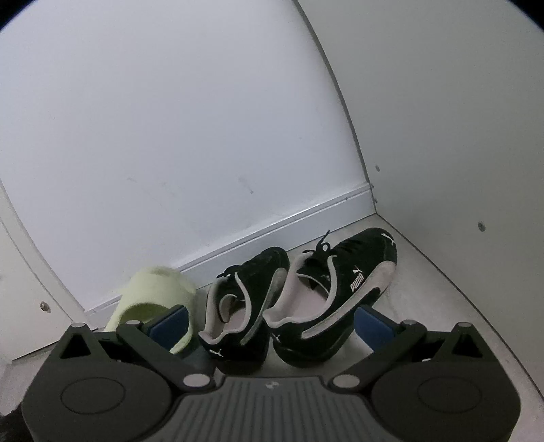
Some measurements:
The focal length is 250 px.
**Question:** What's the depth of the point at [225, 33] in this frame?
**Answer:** 29.8 centimeters

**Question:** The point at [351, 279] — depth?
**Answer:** 25.8 centimeters

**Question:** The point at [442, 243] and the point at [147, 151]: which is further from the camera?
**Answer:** the point at [147, 151]

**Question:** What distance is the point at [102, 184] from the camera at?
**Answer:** 38.4 centimeters

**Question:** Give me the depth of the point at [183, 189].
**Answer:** 41.3 centimeters

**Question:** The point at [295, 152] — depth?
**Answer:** 40.7 centimeters

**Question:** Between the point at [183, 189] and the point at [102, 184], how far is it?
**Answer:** 16.6 centimeters

